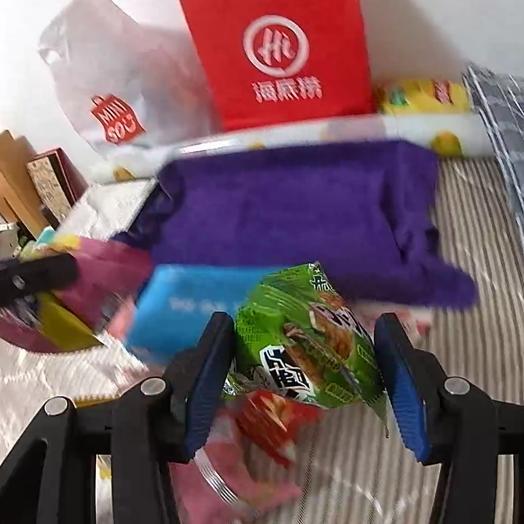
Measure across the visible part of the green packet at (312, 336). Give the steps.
True size ≈ 4.4 cm
Endpoints: (235, 322), (372, 347)
Size in pixels = sqrt((372 - 235)^2 + (347 - 322)^2) = 139 px
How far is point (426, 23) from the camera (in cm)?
43.2
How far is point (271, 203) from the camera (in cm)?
40.9
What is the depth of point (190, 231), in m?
0.404
